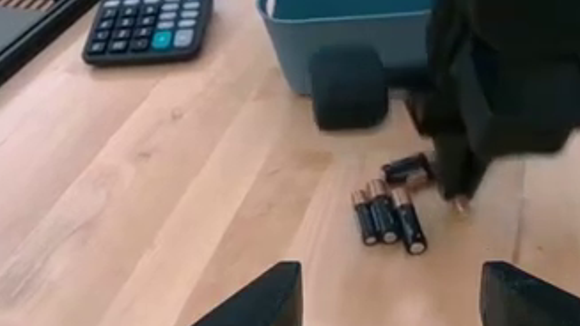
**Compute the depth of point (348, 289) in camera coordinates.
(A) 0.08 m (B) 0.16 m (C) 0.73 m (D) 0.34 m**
(D) 0.34 m

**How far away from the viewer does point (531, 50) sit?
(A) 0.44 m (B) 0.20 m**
(B) 0.20 m

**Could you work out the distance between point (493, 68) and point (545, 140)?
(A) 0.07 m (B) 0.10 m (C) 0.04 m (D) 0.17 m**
(C) 0.04 m

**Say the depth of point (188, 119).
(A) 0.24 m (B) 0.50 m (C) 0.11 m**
(B) 0.50 m

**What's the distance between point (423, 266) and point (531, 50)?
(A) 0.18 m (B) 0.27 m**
(A) 0.18 m

